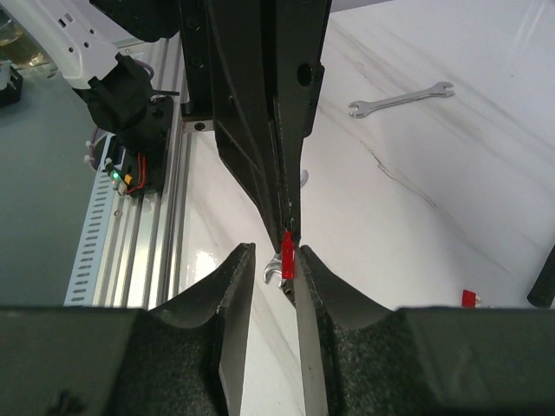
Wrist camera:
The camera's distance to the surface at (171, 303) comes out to 8cm.
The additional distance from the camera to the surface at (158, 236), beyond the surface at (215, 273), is 36cm.
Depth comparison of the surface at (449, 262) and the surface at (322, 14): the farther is the surface at (449, 262).
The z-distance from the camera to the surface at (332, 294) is 9cm.
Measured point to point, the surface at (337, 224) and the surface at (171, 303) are 36cm apart.
